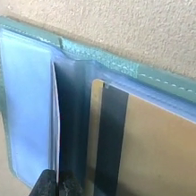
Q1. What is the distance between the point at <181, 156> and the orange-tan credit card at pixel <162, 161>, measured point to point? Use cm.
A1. about 0.9cm

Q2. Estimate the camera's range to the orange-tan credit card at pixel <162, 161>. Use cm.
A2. about 12.8cm

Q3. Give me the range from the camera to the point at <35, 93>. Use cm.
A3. about 17.8cm

